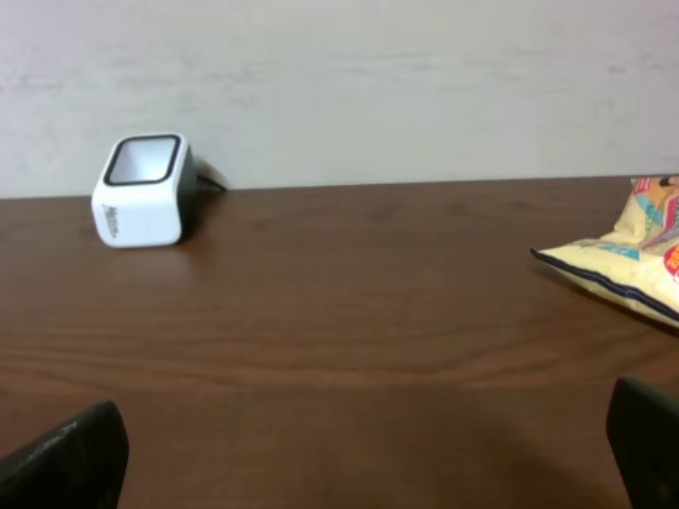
(1) Distance of the yellow chip bag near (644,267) from the gripper fingertips?
Solution: Roughly 323 millimetres.
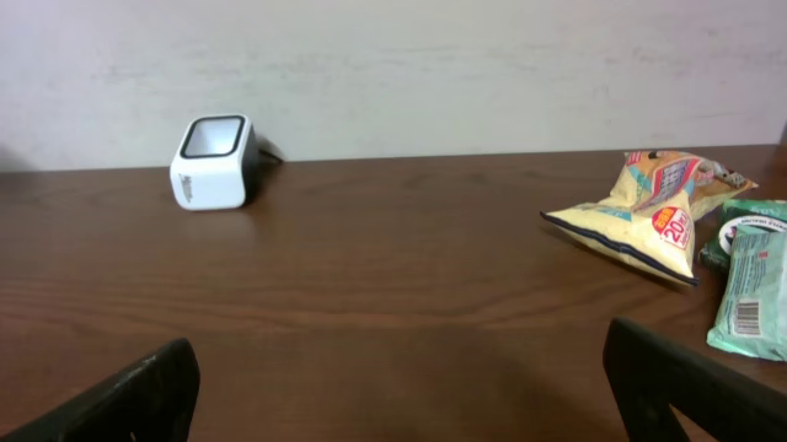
(2) Distance of the yellow chip bag near (635,226) from the gripper fingertips?
Solution: Roughly 324 millimetres.
